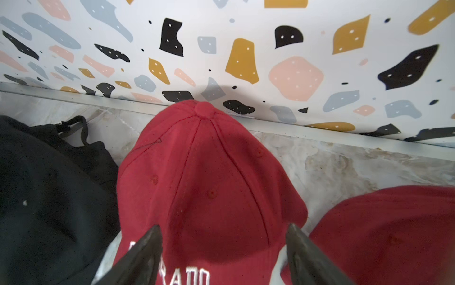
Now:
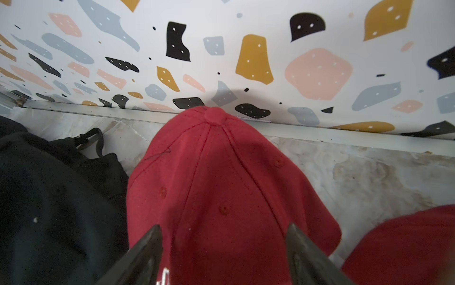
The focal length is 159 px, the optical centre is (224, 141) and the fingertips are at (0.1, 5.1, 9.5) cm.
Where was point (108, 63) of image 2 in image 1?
[97, 50]
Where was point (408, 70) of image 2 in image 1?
[364, 81]
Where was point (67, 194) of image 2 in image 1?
[59, 179]
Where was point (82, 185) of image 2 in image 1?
[75, 170]
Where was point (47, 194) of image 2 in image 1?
[37, 178]
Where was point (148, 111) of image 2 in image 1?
[135, 102]
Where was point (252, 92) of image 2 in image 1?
[239, 90]
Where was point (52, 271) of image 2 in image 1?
[41, 253]
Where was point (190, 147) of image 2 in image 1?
[181, 138]
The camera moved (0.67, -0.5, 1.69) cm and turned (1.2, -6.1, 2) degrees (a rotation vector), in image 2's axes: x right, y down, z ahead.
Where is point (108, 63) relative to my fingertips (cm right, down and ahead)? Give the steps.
In image 1: (97, 50)
Lens distortion: small
With the camera's turn undone = (97, 50) rotated by (-1.2, 6.1, -2) degrees = (121, 65)
Parallax in x = 121 - 108 = 13 px
Pixels from centre = 121 - 224 = -103 px
Depth = (focal length * move right - pixels from centre * move ahead) / parallax = (159 * 0.67 - (-103) * 1.69) / 13 = (106.53 - (-174.07)) / 13 = 280.6 / 13 = 21.6 cm
Right of the camera ~ -15.7 cm
Down from the camera ~ -9.9 cm
From the fingertips = (right, down, depth) - fingertips = (-15.7, -9.9, 21.6) - (0.1, 5.1, 9.5) = (-15.8, -15.0, 12.1) cm
Between the fingers? no
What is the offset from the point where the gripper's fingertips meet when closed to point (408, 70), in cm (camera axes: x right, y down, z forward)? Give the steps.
In image 1: (364, 81)
Lens distortion: small
With the camera's turn undone = (364, 81) rotated by (-1.2, 6.1, -2) degrees = (393, 73)
Parallax in x = 393 - 408 = -15 px
Pixels from centre = 393 - 224 = 169 px
Depth = (focal length * move right - pixels from centre * move ahead) / parallax = (159 * 0.67 - 169 * 1.69) / (-15) = (106.53 - 285.61) / (-15) = -179.08 / (-15) = 11.9 cm
Right of the camera ~ 13.8 cm
Down from the camera ~ -5.0 cm
From the fingertips = (right, down, depth) - fingertips = (13.8, -5.0, 11.9) - (0.1, 5.1, 9.5) = (13.7, -10.1, 2.4) cm
Between the fingers? no
